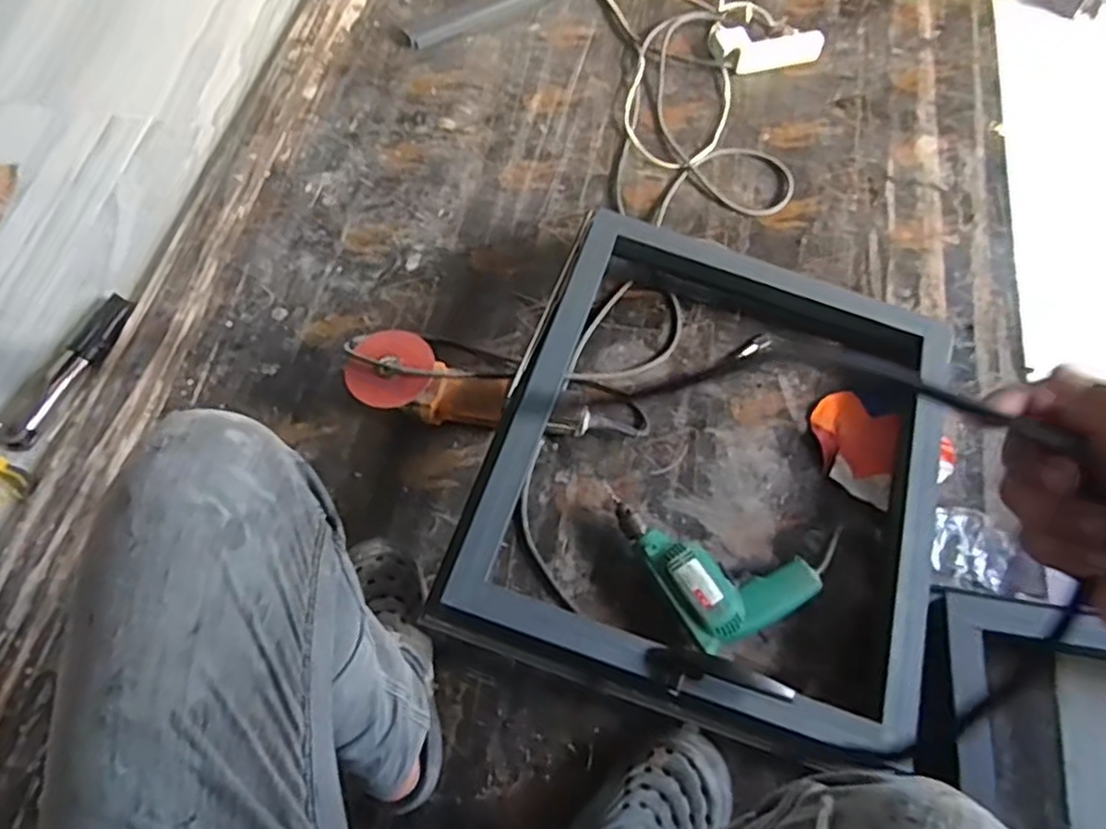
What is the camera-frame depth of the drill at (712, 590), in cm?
82.1
